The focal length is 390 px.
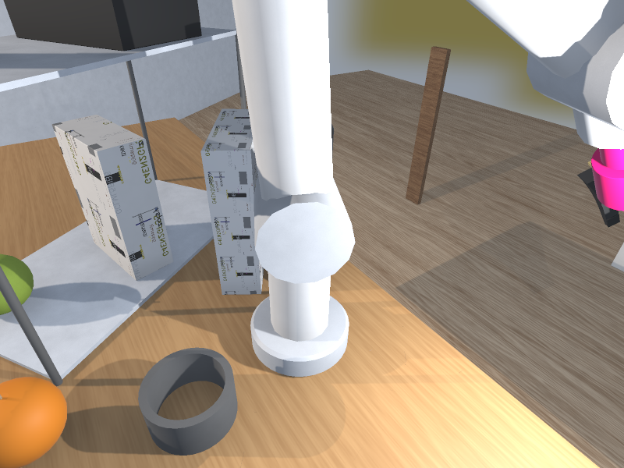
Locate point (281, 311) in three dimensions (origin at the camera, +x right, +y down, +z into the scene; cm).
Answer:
(-3.5, 8.7, 44.4)

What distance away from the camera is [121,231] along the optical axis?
53.8 cm

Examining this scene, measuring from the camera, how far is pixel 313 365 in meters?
0.451

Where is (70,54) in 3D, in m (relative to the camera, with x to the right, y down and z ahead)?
(-0.267, -0.199, 0.437)

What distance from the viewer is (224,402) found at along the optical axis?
38.1cm

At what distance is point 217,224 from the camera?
1.661 ft

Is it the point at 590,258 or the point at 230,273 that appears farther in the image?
the point at 590,258

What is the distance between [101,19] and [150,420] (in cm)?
43.3

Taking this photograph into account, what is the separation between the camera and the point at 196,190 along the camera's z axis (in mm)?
826

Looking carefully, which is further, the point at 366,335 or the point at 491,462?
the point at 366,335

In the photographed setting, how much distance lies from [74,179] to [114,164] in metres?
0.140

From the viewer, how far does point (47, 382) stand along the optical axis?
0.388 metres

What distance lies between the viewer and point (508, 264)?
7.136 feet

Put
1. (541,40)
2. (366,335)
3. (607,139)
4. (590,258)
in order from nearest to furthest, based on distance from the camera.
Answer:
(541,40)
(607,139)
(366,335)
(590,258)

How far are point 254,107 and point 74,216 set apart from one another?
589 millimetres

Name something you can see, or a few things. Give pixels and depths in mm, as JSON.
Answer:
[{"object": "box", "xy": [116, 192], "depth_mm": 511}]

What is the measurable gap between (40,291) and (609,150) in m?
0.719

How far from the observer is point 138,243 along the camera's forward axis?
565mm
